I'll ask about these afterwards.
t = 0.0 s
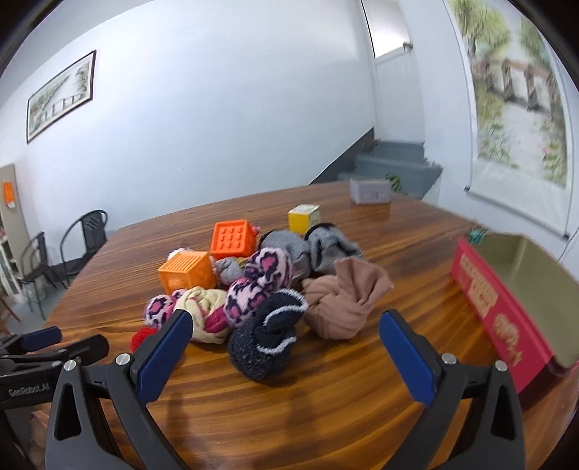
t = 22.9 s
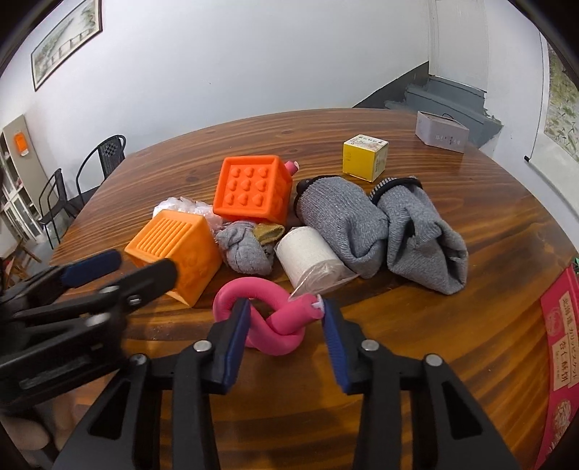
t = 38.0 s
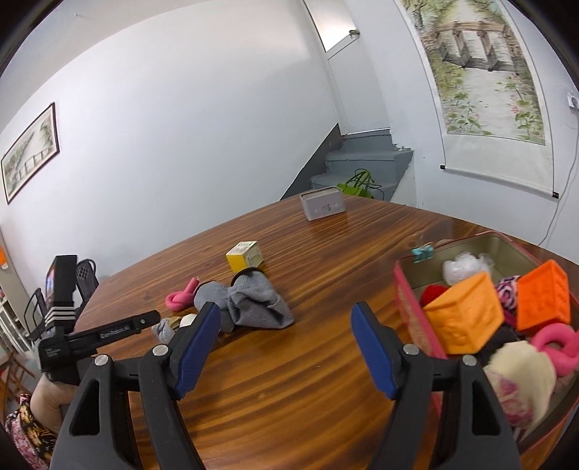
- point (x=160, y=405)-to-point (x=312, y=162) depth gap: 1987 millimetres
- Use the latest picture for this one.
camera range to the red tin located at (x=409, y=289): 181 millimetres
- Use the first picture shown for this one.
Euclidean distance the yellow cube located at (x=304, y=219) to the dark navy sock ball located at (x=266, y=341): 290 millimetres
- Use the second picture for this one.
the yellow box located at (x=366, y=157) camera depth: 240 millimetres
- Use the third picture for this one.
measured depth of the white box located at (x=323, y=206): 566 millimetres
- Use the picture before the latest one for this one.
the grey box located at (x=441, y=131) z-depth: 320 millimetres
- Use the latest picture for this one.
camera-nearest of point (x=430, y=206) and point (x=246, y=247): point (x=246, y=247)
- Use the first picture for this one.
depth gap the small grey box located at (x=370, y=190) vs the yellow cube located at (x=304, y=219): 152 millimetres
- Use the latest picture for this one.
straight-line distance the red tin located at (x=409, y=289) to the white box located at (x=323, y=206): 411 millimetres
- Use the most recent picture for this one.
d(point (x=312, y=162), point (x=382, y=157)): 837 millimetres
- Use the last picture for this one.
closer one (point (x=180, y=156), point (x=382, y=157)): point (x=382, y=157)
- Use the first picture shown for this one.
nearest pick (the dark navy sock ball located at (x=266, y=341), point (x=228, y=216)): the dark navy sock ball located at (x=266, y=341)
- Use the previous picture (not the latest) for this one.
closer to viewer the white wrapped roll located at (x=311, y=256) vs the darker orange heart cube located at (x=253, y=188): the white wrapped roll
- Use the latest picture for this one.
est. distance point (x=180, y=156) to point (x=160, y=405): 1950 millimetres
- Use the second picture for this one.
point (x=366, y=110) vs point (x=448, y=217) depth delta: 339 millimetres
